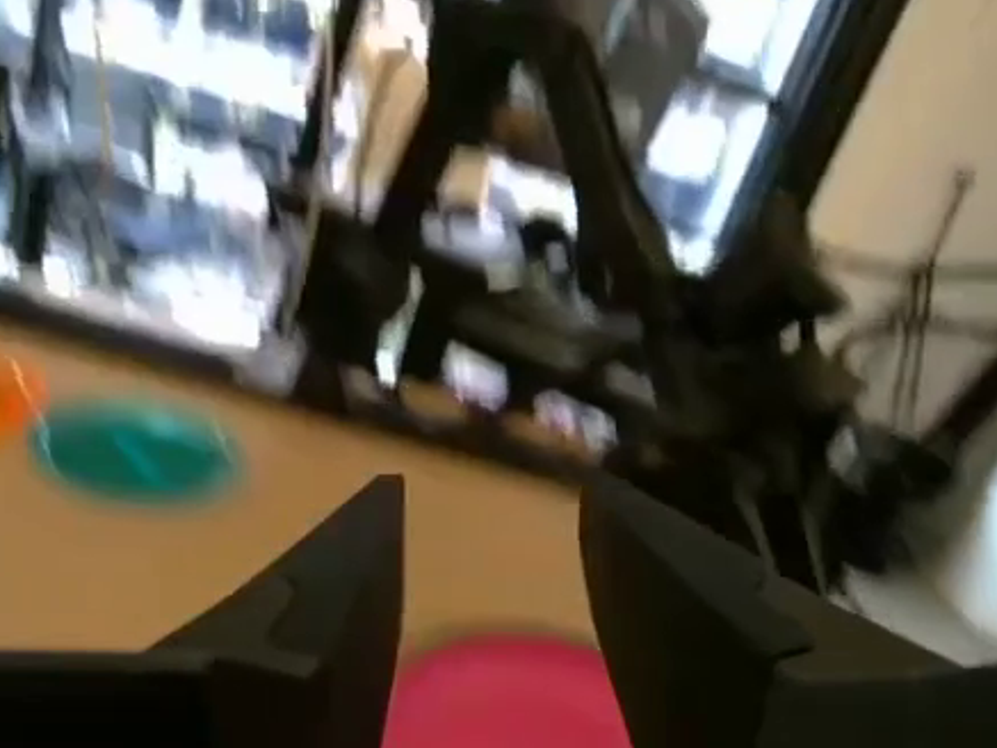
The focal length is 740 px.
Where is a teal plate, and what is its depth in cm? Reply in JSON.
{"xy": [144, 454], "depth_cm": 57.7}
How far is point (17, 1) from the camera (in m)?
2.803
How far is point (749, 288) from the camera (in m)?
0.466
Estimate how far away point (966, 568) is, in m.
2.876
